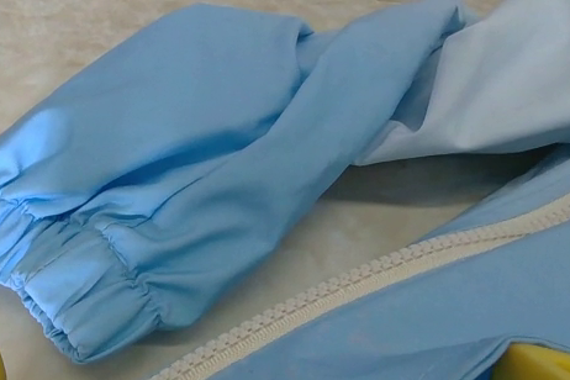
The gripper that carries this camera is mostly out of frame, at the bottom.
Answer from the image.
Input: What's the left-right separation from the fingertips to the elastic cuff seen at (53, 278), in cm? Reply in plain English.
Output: Compared with the fingertips, the elastic cuff seen at (53, 278) sits off to the side by 6 centimeters left.
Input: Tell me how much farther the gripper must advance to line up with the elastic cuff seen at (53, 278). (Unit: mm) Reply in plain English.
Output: The fingertips would draw level with the elastic cuff seen at (53, 278) after a forward move of 54 millimeters.
